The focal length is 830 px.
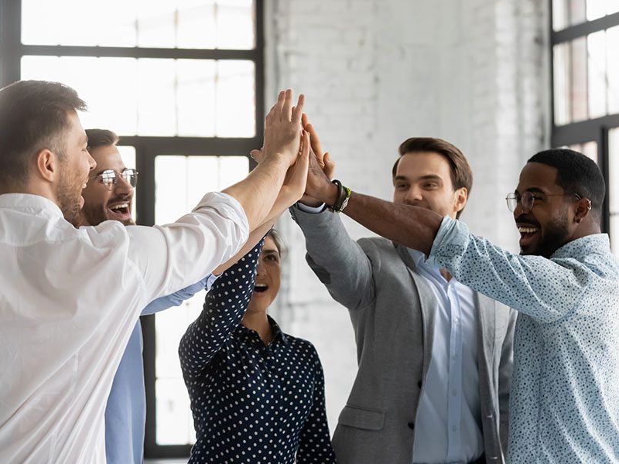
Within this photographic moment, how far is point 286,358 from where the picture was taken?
2.09 meters

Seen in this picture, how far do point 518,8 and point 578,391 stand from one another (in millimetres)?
3179

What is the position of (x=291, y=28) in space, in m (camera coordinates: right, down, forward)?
(-0.11, -1.19, 4.84)

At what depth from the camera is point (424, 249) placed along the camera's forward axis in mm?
2059

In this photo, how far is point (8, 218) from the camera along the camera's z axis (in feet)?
4.32

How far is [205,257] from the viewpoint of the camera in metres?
1.40

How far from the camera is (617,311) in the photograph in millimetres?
2072

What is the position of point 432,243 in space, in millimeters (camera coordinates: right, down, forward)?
(302, 27, 2031)

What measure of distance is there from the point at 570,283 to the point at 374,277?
541 millimetres

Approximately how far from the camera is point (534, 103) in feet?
15.4

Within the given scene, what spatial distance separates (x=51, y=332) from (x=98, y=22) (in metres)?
4.02

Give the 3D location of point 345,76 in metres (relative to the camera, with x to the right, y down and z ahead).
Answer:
(0.21, -0.91, 4.87)

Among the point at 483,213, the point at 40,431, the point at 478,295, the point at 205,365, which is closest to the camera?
the point at 40,431

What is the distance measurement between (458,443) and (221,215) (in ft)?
3.71

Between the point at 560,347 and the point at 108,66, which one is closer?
the point at 560,347

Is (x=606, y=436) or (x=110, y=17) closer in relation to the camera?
(x=606, y=436)

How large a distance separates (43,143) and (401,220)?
0.96 meters

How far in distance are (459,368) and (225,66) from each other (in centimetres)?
321

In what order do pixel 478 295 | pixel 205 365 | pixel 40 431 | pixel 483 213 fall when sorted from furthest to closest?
pixel 483 213, pixel 478 295, pixel 205 365, pixel 40 431

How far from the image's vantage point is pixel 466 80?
15.8ft

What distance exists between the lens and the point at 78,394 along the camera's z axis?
1298 mm

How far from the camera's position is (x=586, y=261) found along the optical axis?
83.0 inches

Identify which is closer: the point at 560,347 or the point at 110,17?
the point at 560,347
